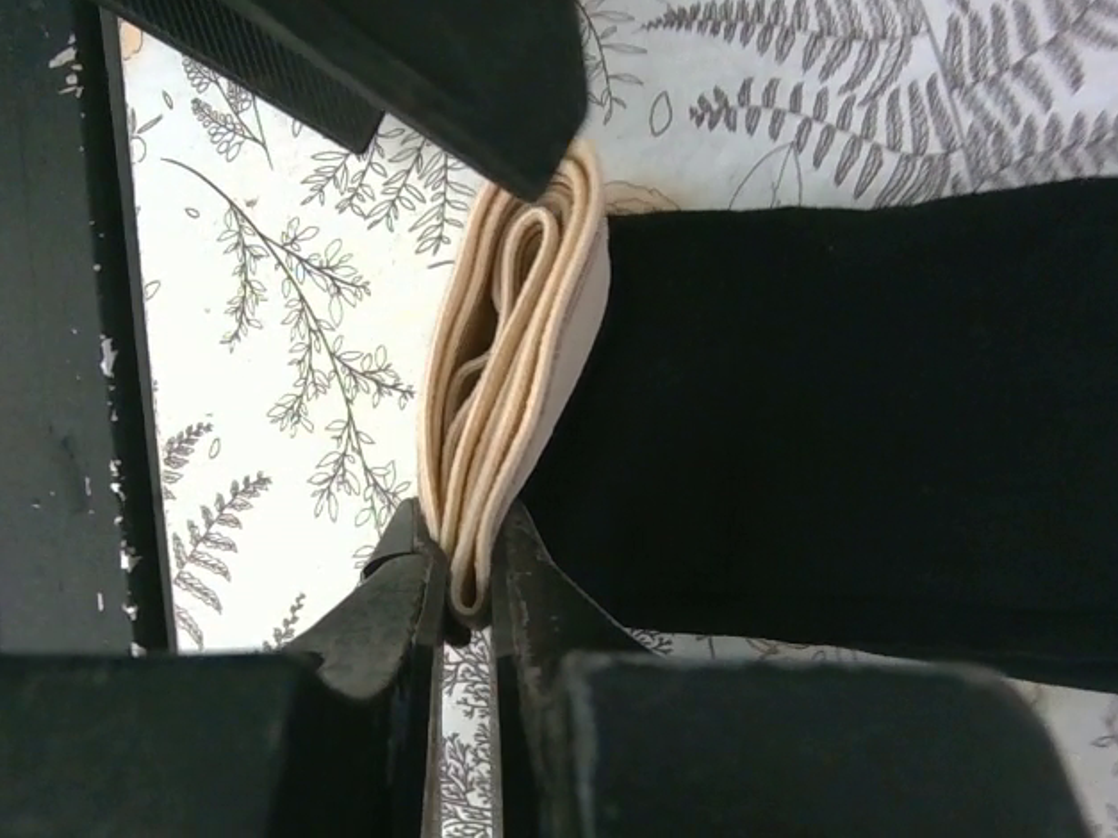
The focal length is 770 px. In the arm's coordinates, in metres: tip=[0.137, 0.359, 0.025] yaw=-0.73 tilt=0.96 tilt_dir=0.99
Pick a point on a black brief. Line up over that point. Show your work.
Black brief: pixel (888, 410)
Spot straight below the gripper: (490, 508)
Gap right in the picture ≈ 0.079 m
Gap up in the picture ≈ 0.018 m
Picture right, in the arm's axes = (cos(yaw), sin(yaw)) = (cos(-0.73), sin(-0.73)) = (0.745, -0.667)
Picture up, in the arm's axes = (-sin(yaw), cos(yaw)) = (0.667, 0.745)
Move = gap right × picture right + gap up × picture up = 0.079 × (0.745, -0.667) + 0.018 × (0.667, 0.745) = (0.071, -0.039) m
Target = tip + move = (0.137, 0.359) + (0.071, -0.039) = (0.208, 0.320) m
Distance to move = √(0.071² + (-0.039)²) = 0.081 m
Lined up to begin with (within 0.02 m)? 0.081 ≥ 0.02, so no
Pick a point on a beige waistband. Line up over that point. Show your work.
Beige waistband: pixel (496, 357)
Spot straight below the gripper: (490, 508)
Gap right in the picture ≈ 0.012 m
Gap up in the picture ≈ 0.024 m
Picture right, in the arm's axes = (cos(yaw), sin(yaw)) = (cos(-0.73), sin(-0.73)) = (0.745, -0.667)
Picture up, in the arm's axes = (-sin(yaw), cos(yaw)) = (0.667, 0.745)
Move = gap right × picture right + gap up × picture up = 0.012 × (0.745, -0.667) + 0.024 × (0.667, 0.745) = (0.025, 0.010) m
Target = tip + move = (0.137, 0.359) + (0.025, 0.010) = (0.162, 0.369) m
Distance to move = √(0.025² + 0.010²) = 0.027 m
Lined up to begin with (within 0.02 m)? 0.027 ≥ 0.02, so no
